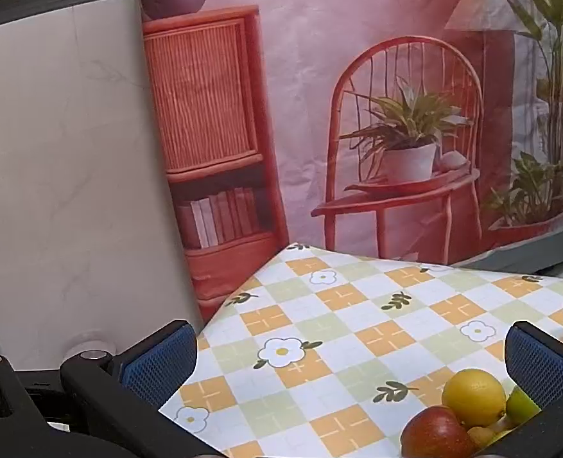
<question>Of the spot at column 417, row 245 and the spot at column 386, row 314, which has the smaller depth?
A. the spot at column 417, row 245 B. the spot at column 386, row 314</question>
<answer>B</answer>
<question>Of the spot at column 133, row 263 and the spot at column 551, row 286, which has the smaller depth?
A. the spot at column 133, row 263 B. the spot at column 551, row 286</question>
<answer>B</answer>
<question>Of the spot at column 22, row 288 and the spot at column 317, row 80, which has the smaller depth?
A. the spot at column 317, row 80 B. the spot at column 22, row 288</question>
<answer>A</answer>
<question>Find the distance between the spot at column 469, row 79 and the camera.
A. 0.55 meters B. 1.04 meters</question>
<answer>B</answer>
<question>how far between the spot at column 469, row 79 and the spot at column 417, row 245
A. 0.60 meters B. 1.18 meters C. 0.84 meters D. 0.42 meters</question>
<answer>D</answer>
